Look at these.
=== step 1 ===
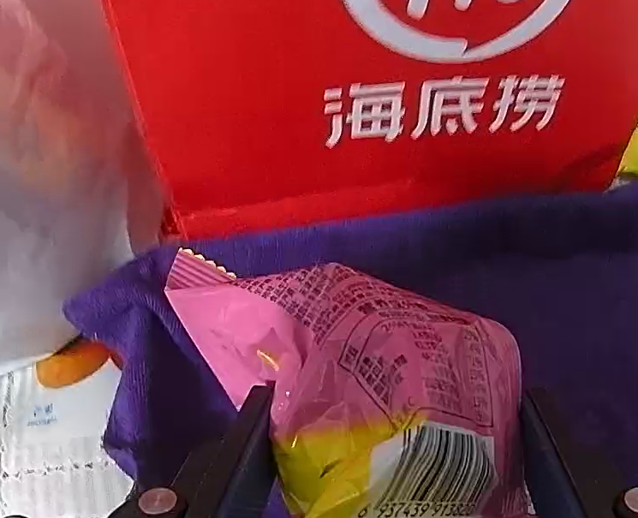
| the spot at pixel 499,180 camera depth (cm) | 22.6 |
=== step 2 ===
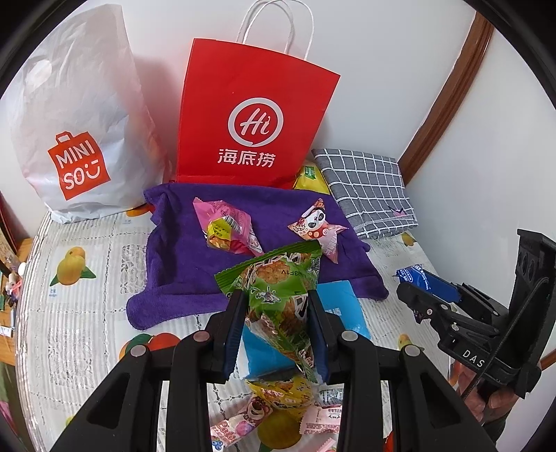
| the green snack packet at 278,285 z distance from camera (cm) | 11.1 |
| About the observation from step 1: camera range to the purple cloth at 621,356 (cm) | 21.4 |
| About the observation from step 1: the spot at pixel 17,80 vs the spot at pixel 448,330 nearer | spot at pixel 448,330 |
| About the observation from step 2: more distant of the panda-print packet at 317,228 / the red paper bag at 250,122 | panda-print packet |
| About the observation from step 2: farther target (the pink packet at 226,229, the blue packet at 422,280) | pink packet |
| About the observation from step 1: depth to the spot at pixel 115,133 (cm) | 22.4 |
